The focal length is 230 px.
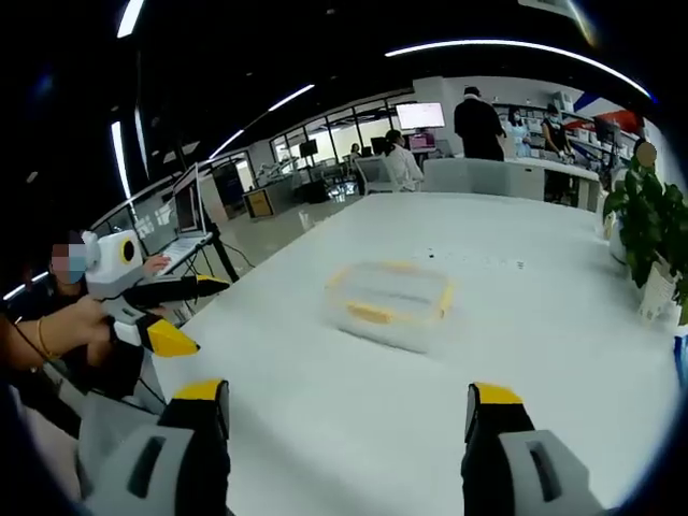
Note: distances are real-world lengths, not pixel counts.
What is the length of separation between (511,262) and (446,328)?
24.8 cm

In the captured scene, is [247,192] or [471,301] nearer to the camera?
[471,301]

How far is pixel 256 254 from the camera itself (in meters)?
2.960

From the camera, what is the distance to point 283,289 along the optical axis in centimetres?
52.9

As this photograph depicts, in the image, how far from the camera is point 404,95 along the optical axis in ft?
13.167

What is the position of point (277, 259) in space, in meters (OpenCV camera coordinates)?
(-0.214, -0.052, 0.695)

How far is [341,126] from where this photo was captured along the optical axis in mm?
5037

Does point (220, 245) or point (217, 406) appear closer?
point (217, 406)

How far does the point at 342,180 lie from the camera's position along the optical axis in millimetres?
5049

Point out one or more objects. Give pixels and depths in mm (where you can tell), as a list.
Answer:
- laptop (188, 220): 680 mm
- plant (645, 227)
- container (390, 302)

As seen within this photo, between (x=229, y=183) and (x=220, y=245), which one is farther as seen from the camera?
(x=229, y=183)

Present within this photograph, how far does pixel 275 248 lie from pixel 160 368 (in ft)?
8.921

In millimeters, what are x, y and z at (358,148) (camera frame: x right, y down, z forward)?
(315, -3081, 4876)

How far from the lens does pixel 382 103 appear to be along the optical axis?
4.450m

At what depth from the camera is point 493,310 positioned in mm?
313

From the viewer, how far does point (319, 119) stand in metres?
4.993

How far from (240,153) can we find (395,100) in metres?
4.434

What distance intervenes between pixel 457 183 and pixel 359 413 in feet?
3.323
